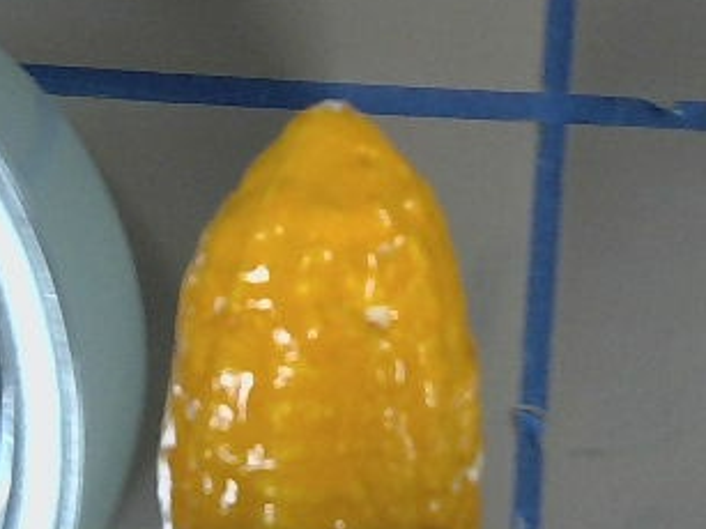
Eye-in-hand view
**Tell me how far into the scene pixel x=318, y=219 sits, measured from the camera. Use cm.**
I'd say 13.9 cm.

**Relative to the camera, is pixel x=307, y=426 farther off than pixel x=263, y=60? Yes or no?**
no

**Checking: how far is pixel x=497, y=235 from my camera right now? Use cm.**
Looks like 37.0 cm.

**Of pixel x=265, y=477 and pixel x=286, y=102, which sits deeper in the scene?**
My answer is pixel x=286, y=102.

**I'd like the distance from the camera to pixel x=231, y=104. Use cm.**
Roughly 35.6 cm from the viewpoint.

